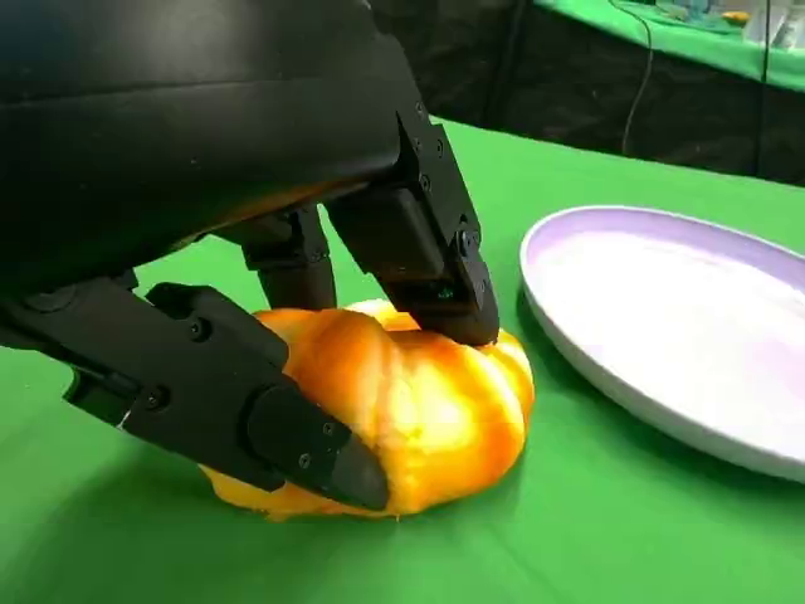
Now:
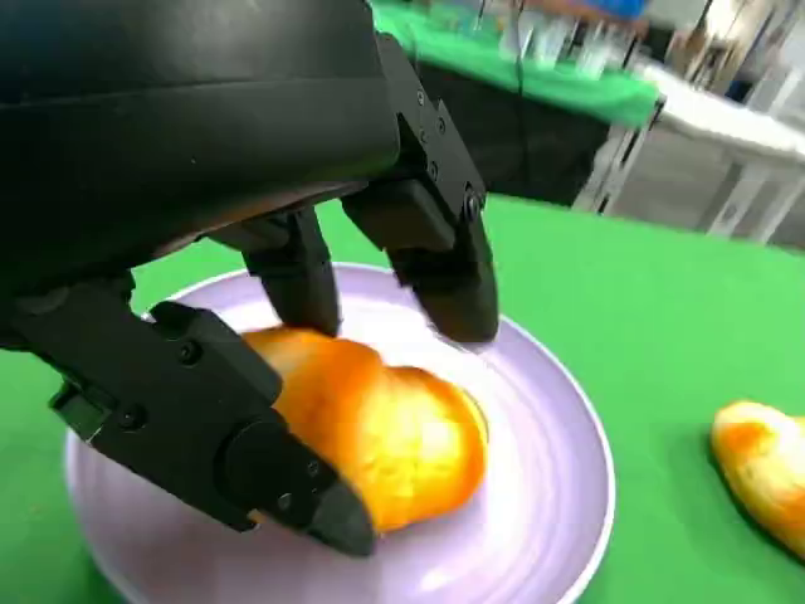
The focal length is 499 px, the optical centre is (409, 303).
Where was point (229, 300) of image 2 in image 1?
[576, 228]
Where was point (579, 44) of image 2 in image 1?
out of view
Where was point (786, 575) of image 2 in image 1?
out of view
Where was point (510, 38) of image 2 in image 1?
[758, 26]
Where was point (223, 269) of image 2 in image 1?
[543, 213]
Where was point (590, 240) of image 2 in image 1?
out of view
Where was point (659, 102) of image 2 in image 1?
out of view
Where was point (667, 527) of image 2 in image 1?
out of view
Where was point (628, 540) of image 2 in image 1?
out of view
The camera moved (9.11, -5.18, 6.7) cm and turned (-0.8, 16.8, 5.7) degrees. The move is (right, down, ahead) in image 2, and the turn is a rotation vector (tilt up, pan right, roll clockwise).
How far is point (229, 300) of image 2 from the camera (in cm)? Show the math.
Same point in image 1: (576, 228)
Lens distortion: small
Corrected for the turn = (576, 228) rotated by (0.8, -16.8, -5.7) degrees = (416, 216)
Shift in x = 416 - 229 = 187 px
Pixels from centre = 416 - 409 = 7 px
Depth = (focal length * move right - pixels from centre * move ahead) / shift = (499 * 9.11 - 7 * 6.7) / 187 = (4545.89 - 46.9) / 187 = 4498.99 / 187 = 24.1 cm
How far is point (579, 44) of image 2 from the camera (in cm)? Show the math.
Same point in image 1: out of view, so can't triangulate
Estimated depth ≈ 90.2 cm
